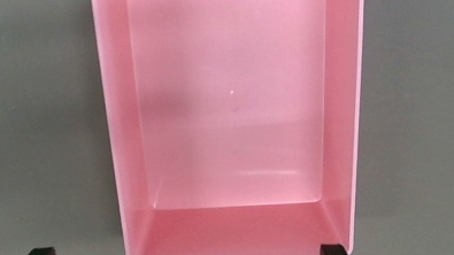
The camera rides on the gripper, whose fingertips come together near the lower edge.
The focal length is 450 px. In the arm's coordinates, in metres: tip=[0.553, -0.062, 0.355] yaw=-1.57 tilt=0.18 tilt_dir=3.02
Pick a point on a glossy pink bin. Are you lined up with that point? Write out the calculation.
Glossy pink bin: pixel (230, 49)
Going straight down, the gripper lands at: (212, 53)
Offset right in the image ~ 0.021 m
Offset up in the image ~ 0.004 m
Image right, in the arm's axes = (cos(yaw), sin(yaw)) = (cos(-1.57), sin(-1.57)) = (0.001, -1.000)
Image up, in the arm's axes = (-sin(yaw), cos(yaw)) = (1.000, 0.001)
Move = offset right * image right + offset up * image up = 0.021 * (0.001, -1.000) + 0.004 * (1.000, 0.001) = (0.004, -0.021) m
Goal = tip + move = (0.553, -0.062) + (0.004, -0.021) = (0.557, -0.083) m
Length of the move = sqrt(0.004**2 + (-0.021)**2) = 0.021 m
Lined up (within 0.02 m)? 0.021 >= 0.02, so no
